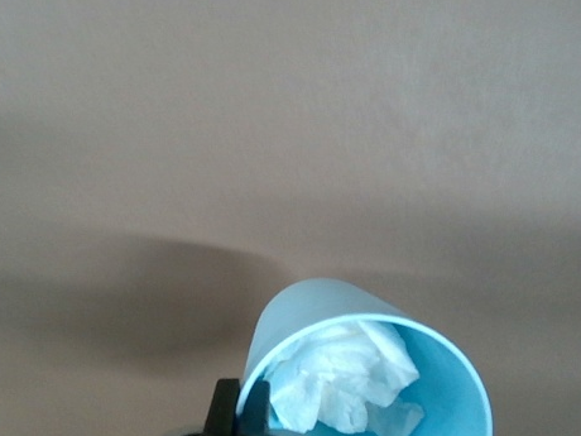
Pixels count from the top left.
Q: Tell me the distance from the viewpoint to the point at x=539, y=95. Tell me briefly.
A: Maybe 0.268 m.
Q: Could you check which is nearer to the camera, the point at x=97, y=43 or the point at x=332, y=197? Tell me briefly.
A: Pretty sure it's the point at x=97, y=43.
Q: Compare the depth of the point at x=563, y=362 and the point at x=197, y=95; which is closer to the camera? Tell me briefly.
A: The point at x=197, y=95, I think.
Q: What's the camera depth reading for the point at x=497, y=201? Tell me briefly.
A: Approximately 0.277 m.
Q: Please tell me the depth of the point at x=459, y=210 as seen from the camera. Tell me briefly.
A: Depth: 0.274 m.
